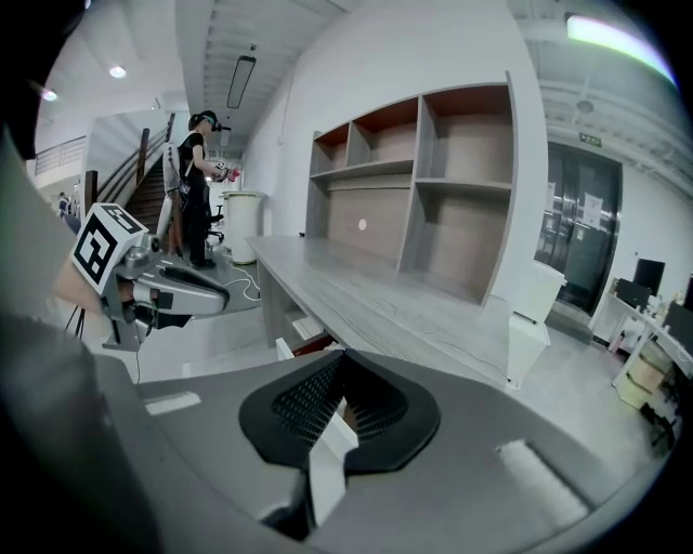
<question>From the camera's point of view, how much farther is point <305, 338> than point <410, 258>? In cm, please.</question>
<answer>24.2 cm.</answer>
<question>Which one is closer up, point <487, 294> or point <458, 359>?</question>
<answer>Point <458, 359>.</answer>
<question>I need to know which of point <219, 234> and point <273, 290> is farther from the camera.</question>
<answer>Point <219, 234>.</answer>
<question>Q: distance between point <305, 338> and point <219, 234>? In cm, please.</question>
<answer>326.0 cm.</answer>
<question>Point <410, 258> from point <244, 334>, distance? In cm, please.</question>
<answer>102.2 cm.</answer>
